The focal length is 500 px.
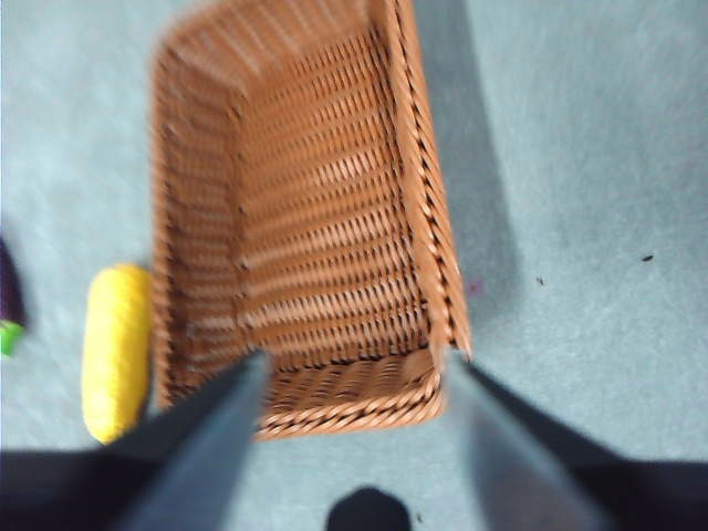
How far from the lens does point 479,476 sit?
0.347 feet

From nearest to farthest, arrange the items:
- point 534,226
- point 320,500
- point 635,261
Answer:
point 635,261, point 534,226, point 320,500

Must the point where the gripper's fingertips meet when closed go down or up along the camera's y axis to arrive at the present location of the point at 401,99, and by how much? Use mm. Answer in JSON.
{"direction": "up", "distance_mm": 113}

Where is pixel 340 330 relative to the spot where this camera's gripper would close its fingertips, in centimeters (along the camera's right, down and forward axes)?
(-1.4, 1.6, 18.2)

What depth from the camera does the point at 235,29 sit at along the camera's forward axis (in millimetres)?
336

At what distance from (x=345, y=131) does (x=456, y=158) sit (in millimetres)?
78

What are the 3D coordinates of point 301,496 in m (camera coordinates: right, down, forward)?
(-0.039, 0.148, 0.319)

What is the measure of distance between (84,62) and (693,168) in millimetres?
522

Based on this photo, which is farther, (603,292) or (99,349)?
(99,349)

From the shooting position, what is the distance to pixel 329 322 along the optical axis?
0.319 metres

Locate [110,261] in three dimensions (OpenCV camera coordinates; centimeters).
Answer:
(-21.5, -0.2, 42.7)

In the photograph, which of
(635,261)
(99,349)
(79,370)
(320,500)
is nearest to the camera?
(635,261)

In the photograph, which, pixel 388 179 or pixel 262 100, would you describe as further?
pixel 262 100

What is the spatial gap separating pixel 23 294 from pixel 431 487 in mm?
415

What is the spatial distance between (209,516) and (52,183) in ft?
1.598

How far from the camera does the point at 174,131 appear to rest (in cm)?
35.1

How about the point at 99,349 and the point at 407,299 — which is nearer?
the point at 407,299

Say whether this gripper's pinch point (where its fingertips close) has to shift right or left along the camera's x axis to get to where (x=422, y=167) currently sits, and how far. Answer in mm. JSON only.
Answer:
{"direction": "right", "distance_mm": 30}

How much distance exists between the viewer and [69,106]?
488 millimetres

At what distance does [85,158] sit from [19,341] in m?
0.180

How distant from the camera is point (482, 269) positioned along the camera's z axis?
29.4 centimetres

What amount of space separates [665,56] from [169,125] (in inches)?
12.20

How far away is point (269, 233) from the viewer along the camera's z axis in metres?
0.348

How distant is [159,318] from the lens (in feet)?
0.996

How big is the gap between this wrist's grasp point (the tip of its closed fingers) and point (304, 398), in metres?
0.148

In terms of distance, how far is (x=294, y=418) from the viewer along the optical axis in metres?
0.254

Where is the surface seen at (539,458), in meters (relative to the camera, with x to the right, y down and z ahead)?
(0.029, 0.032, 0.081)
